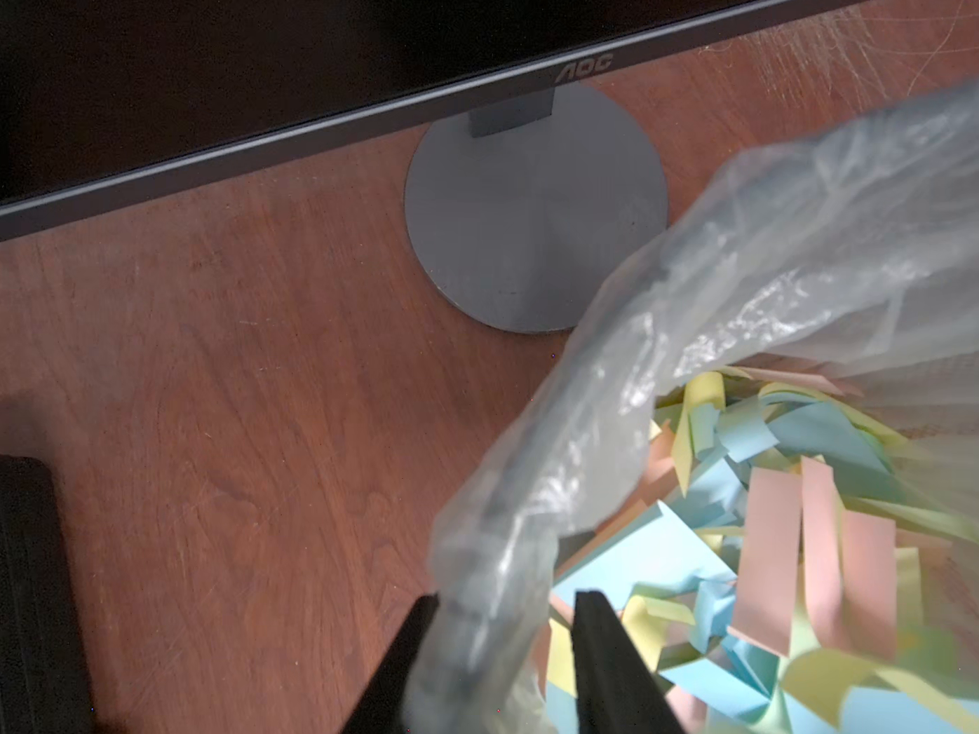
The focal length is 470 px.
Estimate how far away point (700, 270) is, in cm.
9.3
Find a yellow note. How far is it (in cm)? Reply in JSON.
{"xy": [817, 671], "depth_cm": 16.7}
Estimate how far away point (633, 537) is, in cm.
17.4
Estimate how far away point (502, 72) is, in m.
0.168
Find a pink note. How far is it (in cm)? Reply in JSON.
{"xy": [766, 586], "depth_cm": 16.6}
